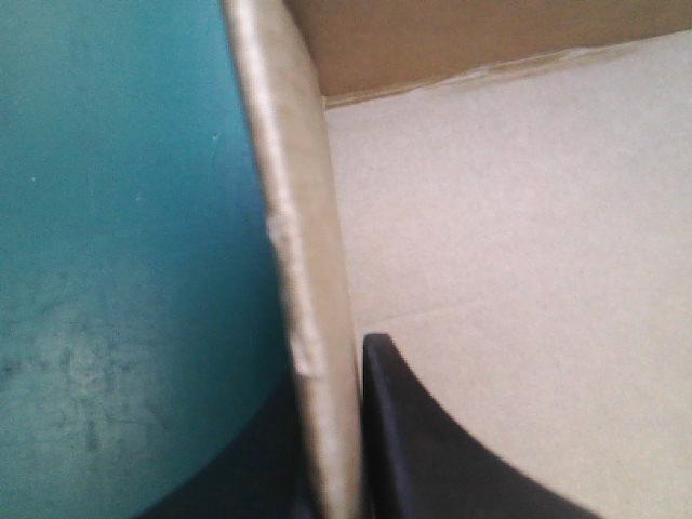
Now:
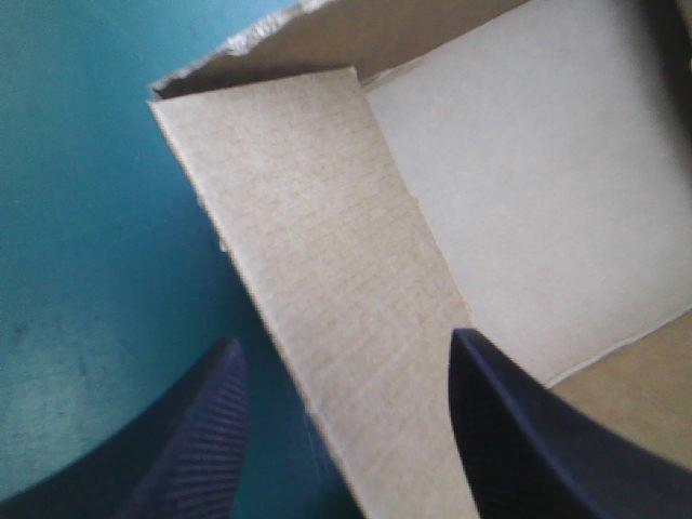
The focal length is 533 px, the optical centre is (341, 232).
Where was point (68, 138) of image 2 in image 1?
[69, 73]
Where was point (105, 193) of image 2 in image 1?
[116, 164]
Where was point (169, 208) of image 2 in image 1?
[211, 199]
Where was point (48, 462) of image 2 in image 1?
out of view
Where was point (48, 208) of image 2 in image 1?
[27, 177]
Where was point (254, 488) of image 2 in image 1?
out of view
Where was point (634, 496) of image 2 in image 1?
on the gripper
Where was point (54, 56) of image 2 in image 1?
out of view
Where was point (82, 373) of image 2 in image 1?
[53, 436]
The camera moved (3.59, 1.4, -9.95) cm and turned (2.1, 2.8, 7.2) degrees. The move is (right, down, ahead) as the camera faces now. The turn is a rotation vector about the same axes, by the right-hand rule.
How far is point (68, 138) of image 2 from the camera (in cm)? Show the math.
Match in image 1: (69, 73)
Lens distortion: small
With the camera's turn undone = (69, 73) rotated by (-2.1, -2.8, -7.2) degrees = (21, 127)
Parallax in x = 21 - 68 = -47 px
Pixels from centre = 21 - 341 = -320 px
Depth = (focal length · move right - pixels from centre · move ahead) / parallax = (533 · 3.59 - (-320) · (-9.95)) / (-47) = (1913.47 - 3184) / (-47) = -1270.53 / (-47) = 27.0 cm
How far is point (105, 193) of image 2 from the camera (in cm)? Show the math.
Match in image 1: (116, 164)
Lens distortion: small
With the camera's turn undone = (116, 164) rotated by (-2.1, -2.8, -7.2) degrees = (80, 213)
Parallax in x = 80 - 105 = -25 px
Pixels from centre = 80 - 341 = -261 px
Depth = (focal length · move right - pixels from centre · move ahead) / parallax = (533 · 3.59 - (-261) · (-9.95)) / (-25) = (1913.47 - 2596.95) / (-25) = -683.48 / (-25) = 27.3 cm
